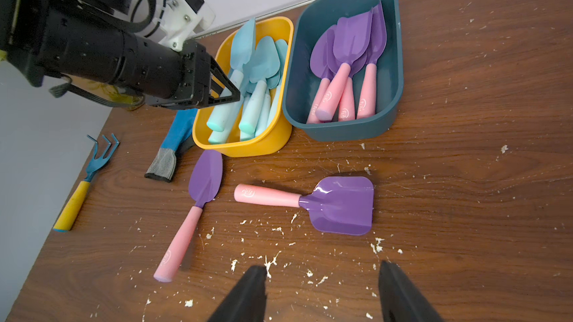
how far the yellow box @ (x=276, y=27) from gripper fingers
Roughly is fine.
approx. 43 centimeters
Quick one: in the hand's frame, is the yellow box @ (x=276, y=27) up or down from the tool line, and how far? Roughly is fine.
up 9 centimeters
